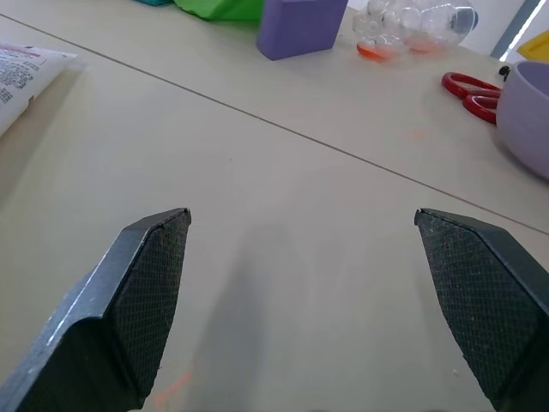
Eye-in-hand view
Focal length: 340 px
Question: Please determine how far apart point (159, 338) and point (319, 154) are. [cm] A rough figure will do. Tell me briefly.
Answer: Point (159, 338) and point (319, 154) are 19 centimetres apart.

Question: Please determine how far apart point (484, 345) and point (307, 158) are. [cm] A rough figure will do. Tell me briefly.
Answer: Point (484, 345) and point (307, 158) are 17 centimetres apart.

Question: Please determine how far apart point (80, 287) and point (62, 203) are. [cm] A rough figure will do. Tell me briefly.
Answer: Point (80, 287) and point (62, 203) are 11 centimetres apart.

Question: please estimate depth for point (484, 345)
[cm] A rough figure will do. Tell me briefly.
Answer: The distance between the lens and point (484, 345) is 7 centimetres.

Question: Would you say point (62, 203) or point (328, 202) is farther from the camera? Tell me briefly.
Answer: Of point (62, 203) and point (328, 202), the one with the larger depth is point (328, 202).

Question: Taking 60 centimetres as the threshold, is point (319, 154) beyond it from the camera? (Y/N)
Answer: N

